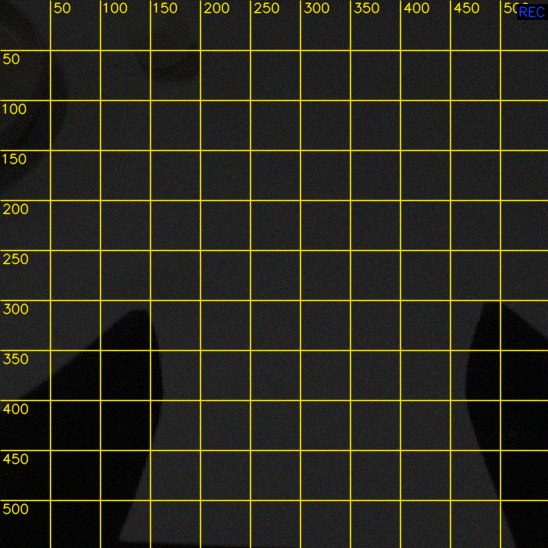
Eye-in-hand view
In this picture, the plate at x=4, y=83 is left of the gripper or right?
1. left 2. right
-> 1. left
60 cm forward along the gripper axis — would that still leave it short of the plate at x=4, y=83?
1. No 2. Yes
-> 1. No
